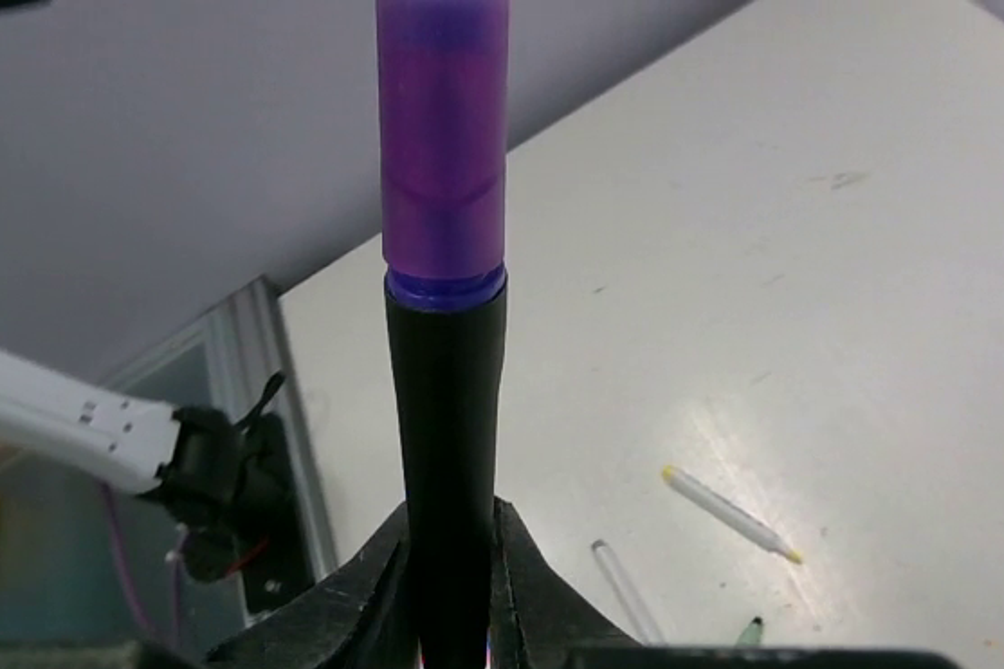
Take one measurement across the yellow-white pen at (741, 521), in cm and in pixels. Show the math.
Real size: about 11.3 cm
Edges: (664, 470), (800, 561)
Size in pixels = sqrt((800 - 664)^2 + (561 - 470)^2) = 164 px
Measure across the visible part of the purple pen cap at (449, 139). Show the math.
Real size: about 1.4 cm
Edges: (383, 139), (505, 139)
Size in pixels = 505 - 383 = 122 px
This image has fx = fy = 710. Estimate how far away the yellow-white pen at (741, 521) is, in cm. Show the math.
Depth = focal length * real size / size in pixels = 710 * 11.3 / 164 = 48.9 cm
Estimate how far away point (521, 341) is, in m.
0.642
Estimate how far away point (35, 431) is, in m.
0.478
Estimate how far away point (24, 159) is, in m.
0.643
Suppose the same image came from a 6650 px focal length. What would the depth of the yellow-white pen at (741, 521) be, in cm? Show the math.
Depth = focal length * real size / size in pixels = 6650 * 11.3 / 164 = 458.2 cm
